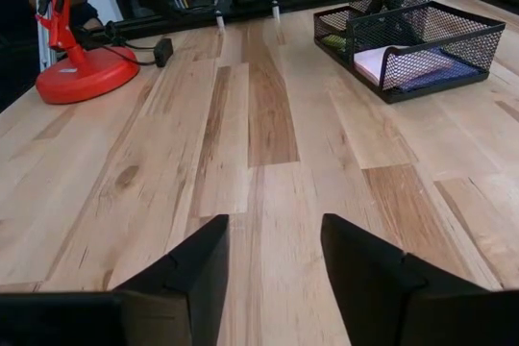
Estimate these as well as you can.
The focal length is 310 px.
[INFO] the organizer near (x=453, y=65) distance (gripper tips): 297 mm
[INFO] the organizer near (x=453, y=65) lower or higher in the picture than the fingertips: higher
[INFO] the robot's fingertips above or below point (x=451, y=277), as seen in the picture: above
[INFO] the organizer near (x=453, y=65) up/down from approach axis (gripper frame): up 48 mm
